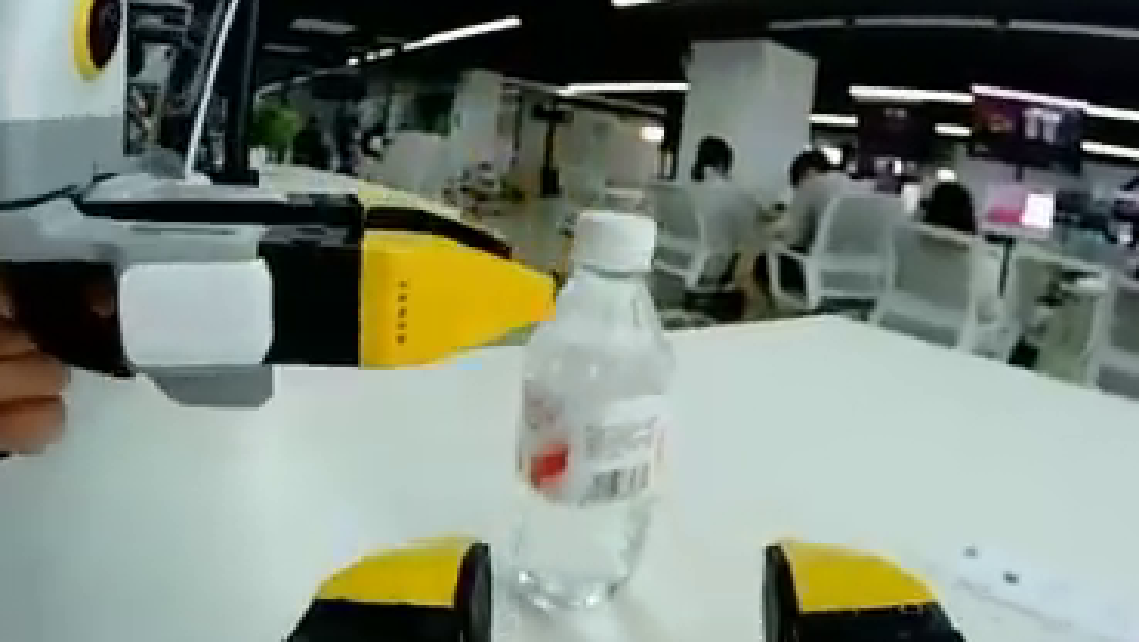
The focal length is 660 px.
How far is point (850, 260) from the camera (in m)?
2.88
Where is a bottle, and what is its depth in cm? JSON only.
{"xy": [600, 356], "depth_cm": 25.8}
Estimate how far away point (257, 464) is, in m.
0.35
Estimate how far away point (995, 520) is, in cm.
37.6
